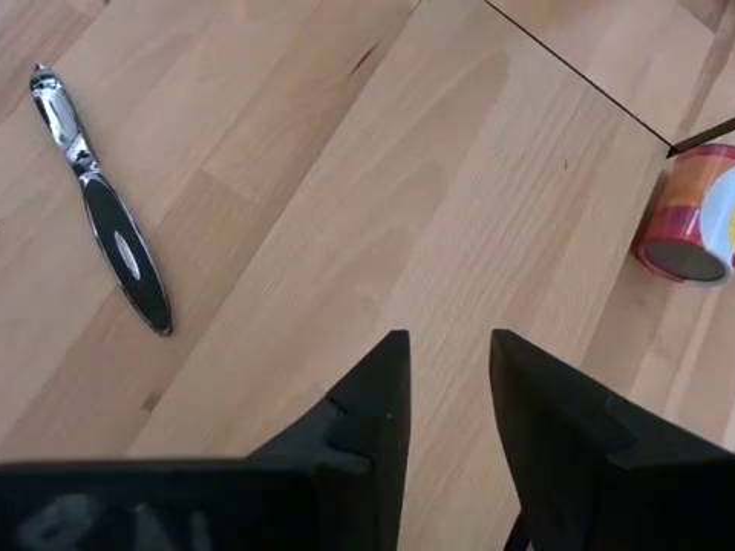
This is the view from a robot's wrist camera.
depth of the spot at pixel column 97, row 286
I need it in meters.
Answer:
0.279 meters from the camera.
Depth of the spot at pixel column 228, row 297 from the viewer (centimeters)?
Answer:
About 25.1 centimeters from the camera.
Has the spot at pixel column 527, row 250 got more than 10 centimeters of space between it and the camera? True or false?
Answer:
true
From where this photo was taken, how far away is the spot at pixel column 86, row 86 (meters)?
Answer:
The camera is 0.293 meters from the spot at pixel column 86, row 86.
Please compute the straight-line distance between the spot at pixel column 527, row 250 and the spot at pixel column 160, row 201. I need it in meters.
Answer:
Just about 0.216 meters.
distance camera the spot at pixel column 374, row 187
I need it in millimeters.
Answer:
Around 277 millimeters.
